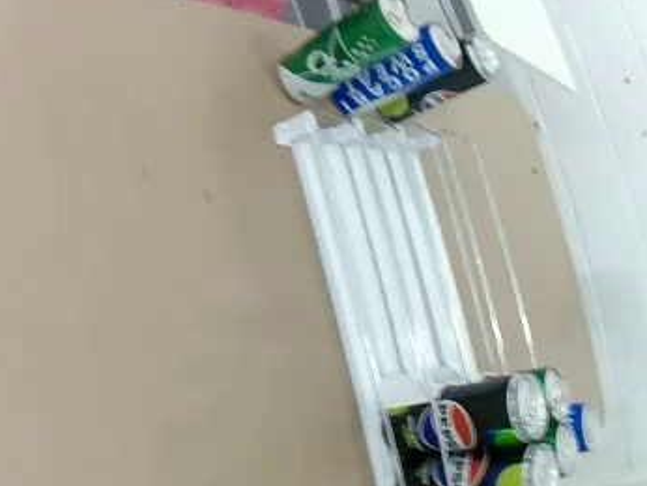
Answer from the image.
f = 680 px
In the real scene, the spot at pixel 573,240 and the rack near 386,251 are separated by 157.7 cm, point to point.
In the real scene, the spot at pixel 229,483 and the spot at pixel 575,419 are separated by 36.2 cm, point to point.
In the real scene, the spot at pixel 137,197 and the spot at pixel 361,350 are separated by 24.5 cm, point to point.
